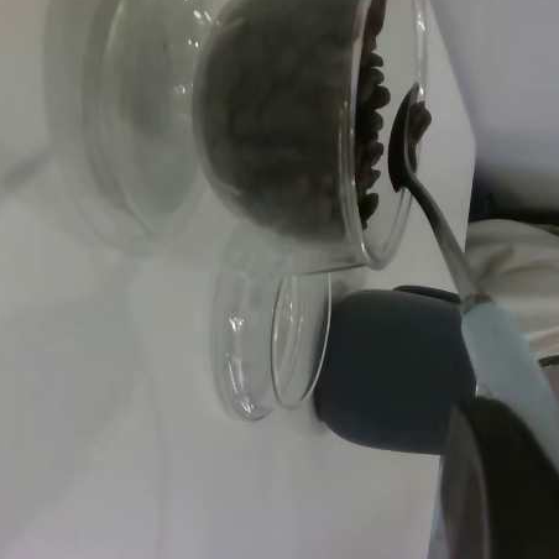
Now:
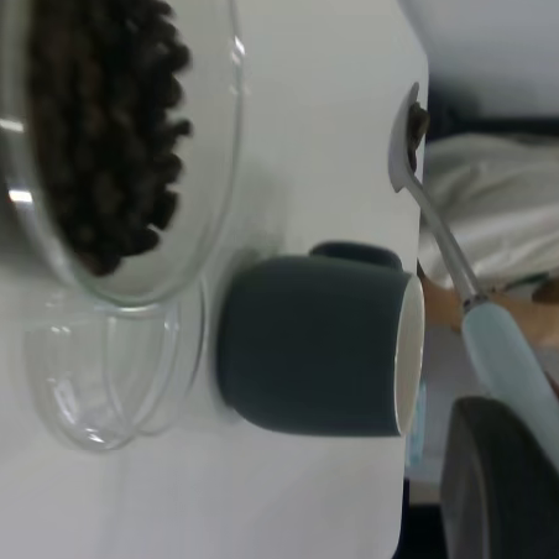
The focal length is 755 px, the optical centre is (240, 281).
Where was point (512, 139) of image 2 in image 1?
[544, 228]
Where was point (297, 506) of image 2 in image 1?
[356, 529]
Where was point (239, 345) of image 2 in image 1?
[342, 360]
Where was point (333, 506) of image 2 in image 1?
[379, 542]
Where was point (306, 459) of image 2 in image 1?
[365, 487]
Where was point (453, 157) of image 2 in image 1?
[490, 237]
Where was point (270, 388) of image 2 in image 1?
[368, 398]
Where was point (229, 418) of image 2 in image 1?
[321, 427]
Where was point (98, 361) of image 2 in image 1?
[252, 348]
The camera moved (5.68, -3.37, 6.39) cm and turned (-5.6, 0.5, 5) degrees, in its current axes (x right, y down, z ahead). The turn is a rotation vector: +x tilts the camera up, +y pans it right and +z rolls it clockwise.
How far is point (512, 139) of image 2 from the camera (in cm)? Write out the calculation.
In image 1: (544, 228)
Lens distortion: small
Corrected for the turn = (544, 228) rotated by (5.6, -0.5, -5) degrees = (531, 127)
Disparity in x = 531 − 512 = 19 px
Pixels from centre = 531 − 240 = 291 px
Depth = (focal length × move right − pixels from centre × move ahead) / disparity = (755 × 5.68 − 291 × 6.39) / 19 = (4288.4 − 1859.49) / 19 = 2428.91 / 19 = 127.8 cm
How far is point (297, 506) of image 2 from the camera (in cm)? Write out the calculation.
In image 1: (356, 529)
Lens distortion: small
Corrected for the turn = (356, 529) rotated by (5.6, -0.5, -5) degrees = (364, 439)
Disparity in x = 364 − 297 = 67 px
Pixels from centre = 364 − 240 = 124 px
Depth = (focal length × move right − pixels from centre × move ahead) / disparity = (755 × 5.68 − 124 × 6.39) / 67 = (4288.4 − 792.36) / 67 = 3496.04 / 67 = 52.2 cm
